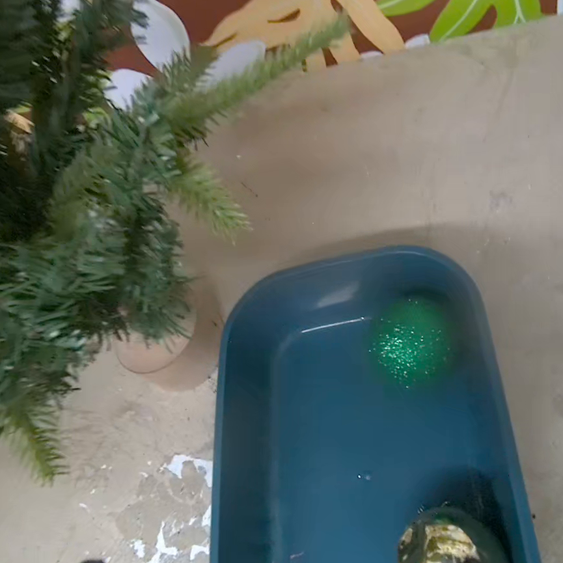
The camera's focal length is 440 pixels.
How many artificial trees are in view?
There is one artificial tree.
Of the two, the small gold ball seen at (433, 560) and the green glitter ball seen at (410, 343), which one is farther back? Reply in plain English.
The farther one is the green glitter ball.
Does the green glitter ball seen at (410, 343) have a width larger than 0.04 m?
yes
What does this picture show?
A view from above of a worn beige surface holding a small artificial evergreen tree and a blue container with a sparkly green ball and a partly visible gold item inside.
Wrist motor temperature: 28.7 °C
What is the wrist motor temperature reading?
28.7 °C
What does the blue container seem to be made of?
It seems to be made of plastic.
